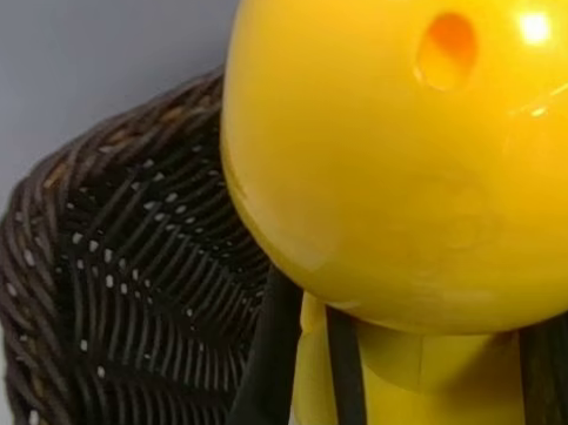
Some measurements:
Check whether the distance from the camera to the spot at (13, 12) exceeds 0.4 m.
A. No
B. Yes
A. No
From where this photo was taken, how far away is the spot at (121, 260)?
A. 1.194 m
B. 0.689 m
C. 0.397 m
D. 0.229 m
D. 0.229 m
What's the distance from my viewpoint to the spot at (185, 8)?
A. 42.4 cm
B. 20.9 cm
B. 20.9 cm
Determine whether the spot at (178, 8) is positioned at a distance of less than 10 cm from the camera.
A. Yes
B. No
B. No
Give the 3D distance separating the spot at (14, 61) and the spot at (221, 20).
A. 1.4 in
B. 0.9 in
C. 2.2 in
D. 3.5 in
C. 2.2 in
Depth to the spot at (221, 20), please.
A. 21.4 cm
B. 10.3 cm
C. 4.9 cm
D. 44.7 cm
A. 21.4 cm
